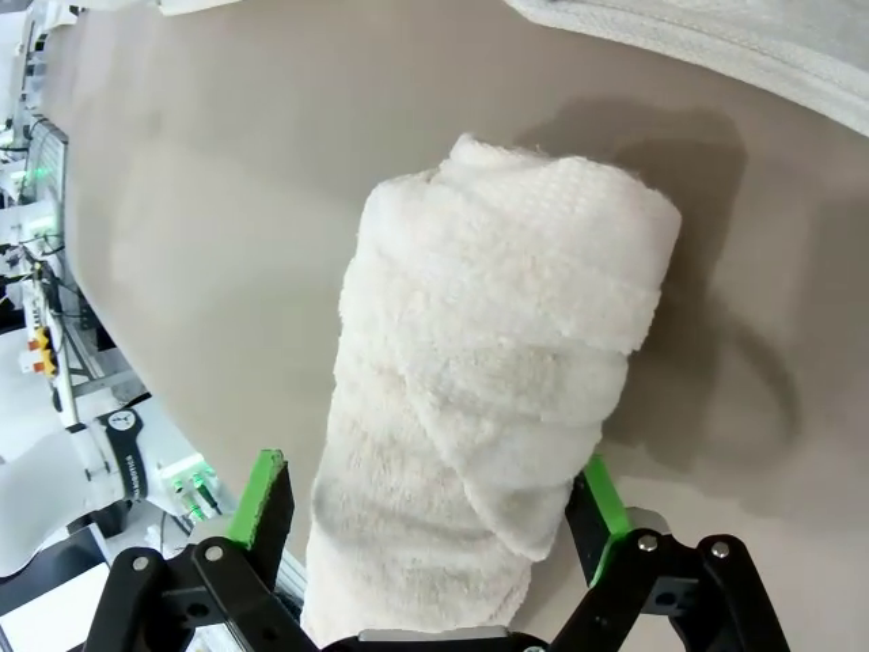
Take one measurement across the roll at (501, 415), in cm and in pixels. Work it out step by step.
Actual size ~ 6.8 cm
Opposite edges: (335, 368), (597, 442)
Apparent size = sqrt((597 - 335)**2 + (442 - 368)**2) = 272 px
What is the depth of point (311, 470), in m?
0.26
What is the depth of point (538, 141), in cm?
14.9
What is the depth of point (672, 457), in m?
0.14
